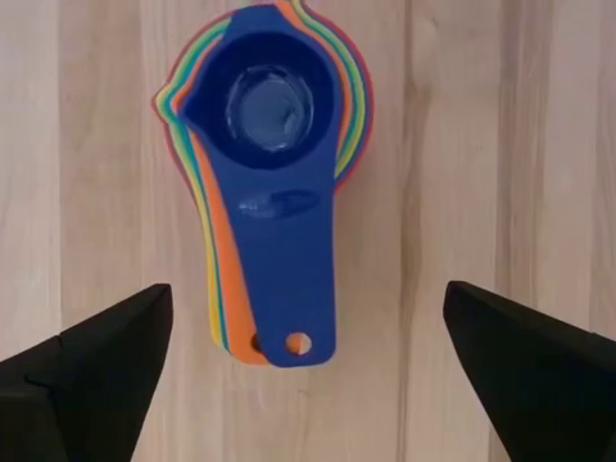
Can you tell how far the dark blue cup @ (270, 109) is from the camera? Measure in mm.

160 mm.

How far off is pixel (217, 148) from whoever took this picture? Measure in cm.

14.5 cm.

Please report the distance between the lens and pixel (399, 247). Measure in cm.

21.9 cm.

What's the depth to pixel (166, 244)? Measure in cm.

22.1 cm.

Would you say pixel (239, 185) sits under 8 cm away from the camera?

No.

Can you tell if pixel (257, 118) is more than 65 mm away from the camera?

Yes.

